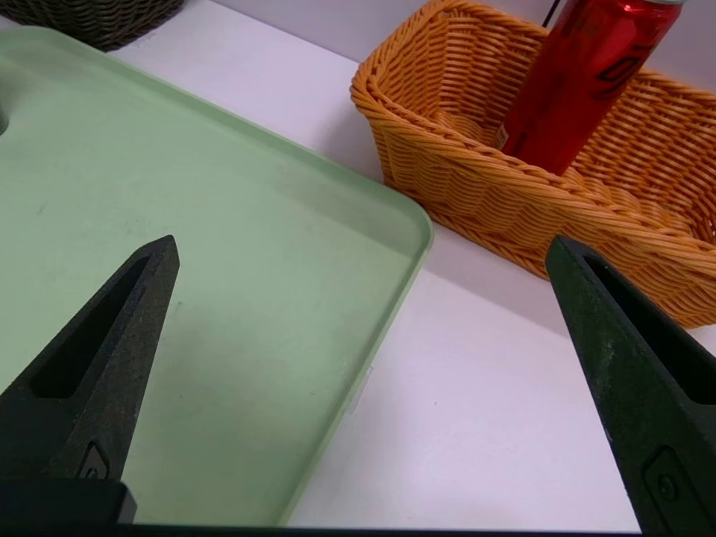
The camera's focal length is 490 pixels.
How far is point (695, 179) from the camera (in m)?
0.363
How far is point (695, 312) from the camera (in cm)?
27.8
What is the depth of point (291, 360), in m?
0.260
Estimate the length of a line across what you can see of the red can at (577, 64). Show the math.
Physical size: about 5.5 cm
Edge pixels: (545, 40), (619, 95)
Size in the image = sqrt((619 - 545)^2 + (95 - 40)^2) = 92 px
